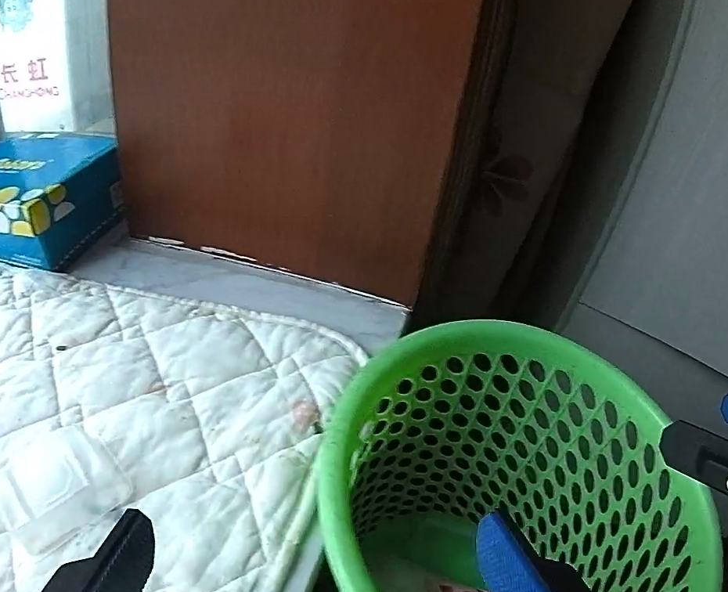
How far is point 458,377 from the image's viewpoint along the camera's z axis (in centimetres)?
34.1

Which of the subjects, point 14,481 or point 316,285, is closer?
point 14,481

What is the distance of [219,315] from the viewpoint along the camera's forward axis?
0.382m

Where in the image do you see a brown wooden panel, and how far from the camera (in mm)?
(297, 52), 317 mm

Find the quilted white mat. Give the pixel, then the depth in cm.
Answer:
(171, 371), 32.5 cm

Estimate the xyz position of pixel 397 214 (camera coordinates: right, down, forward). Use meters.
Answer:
(0.026, -0.064, 0.375)

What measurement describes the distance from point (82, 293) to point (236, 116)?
0.674 ft

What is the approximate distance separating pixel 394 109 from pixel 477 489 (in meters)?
0.336

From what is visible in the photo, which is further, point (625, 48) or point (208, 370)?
point (625, 48)

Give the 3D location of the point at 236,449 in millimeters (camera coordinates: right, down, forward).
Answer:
(-79, 95, 282)

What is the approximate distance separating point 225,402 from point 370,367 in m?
0.105

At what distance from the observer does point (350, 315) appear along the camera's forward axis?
40.7 cm

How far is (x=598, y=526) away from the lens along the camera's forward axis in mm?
331

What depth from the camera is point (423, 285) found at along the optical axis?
1.344 ft

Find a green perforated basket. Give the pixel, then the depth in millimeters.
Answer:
[587, 406], 339 millimeters

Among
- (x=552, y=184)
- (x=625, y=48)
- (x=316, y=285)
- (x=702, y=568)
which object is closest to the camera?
(x=702, y=568)

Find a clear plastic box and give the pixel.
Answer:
(54, 481)

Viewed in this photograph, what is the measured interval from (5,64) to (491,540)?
115.6cm

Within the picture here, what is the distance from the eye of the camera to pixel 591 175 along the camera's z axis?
619 millimetres

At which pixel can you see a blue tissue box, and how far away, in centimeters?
(30,199), 35.5 centimeters

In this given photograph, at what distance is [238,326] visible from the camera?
368mm

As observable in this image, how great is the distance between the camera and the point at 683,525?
0.824ft
